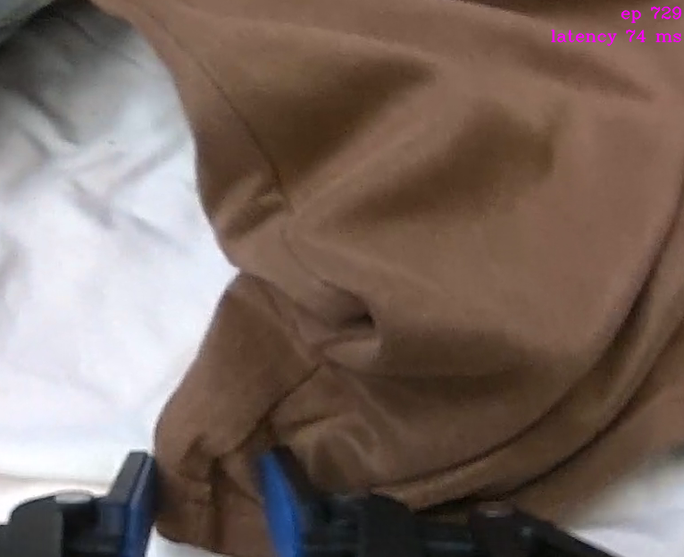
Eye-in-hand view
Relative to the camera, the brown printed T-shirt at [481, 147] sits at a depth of 16.1 cm.
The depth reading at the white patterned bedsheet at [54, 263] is 18.3 cm.
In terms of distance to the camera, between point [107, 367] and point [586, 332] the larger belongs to point [107, 367].
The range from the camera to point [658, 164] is 17.8 cm.
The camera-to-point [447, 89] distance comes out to 16.5 cm.
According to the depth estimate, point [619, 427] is 16.1 cm from the camera.
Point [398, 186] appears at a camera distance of 15.3 cm.
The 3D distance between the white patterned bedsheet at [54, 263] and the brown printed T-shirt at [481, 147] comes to 12.7 cm.
